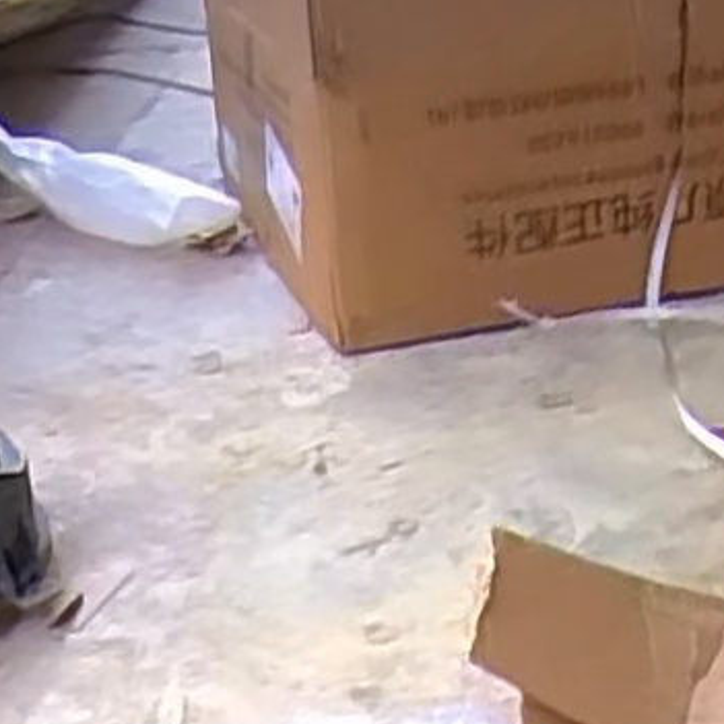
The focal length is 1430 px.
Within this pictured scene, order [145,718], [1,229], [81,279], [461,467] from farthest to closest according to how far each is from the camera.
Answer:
[1,229]
[81,279]
[461,467]
[145,718]

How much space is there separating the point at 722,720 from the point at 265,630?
0.508 meters

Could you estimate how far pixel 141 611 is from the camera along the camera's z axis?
1.099 meters

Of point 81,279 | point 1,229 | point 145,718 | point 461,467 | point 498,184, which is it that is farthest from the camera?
point 1,229

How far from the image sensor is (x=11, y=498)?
3.590 feet

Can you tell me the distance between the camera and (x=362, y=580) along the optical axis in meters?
1.120

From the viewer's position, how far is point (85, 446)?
52.51 inches

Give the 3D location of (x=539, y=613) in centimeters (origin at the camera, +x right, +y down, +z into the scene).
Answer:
(7.4, 10.5, 60.2)

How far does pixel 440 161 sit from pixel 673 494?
1.369ft

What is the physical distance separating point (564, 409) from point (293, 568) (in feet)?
1.152

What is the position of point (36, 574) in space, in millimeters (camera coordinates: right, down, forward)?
(-246, 160, 1078)

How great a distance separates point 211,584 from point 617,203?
0.619 metres

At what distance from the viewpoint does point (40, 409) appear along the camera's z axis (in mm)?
1408

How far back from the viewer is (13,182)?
2.004 meters

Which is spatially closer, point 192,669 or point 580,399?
point 192,669

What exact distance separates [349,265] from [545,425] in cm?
30.9

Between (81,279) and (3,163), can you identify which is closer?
(81,279)

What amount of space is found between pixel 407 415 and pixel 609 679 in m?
0.772

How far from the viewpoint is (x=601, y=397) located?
1.371 metres

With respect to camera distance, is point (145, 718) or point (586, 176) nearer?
point (145, 718)

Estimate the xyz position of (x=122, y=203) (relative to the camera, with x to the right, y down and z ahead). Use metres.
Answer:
(-0.304, -0.202, 1.805)

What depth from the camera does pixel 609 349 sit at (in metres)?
1.455

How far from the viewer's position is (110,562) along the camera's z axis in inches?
45.77
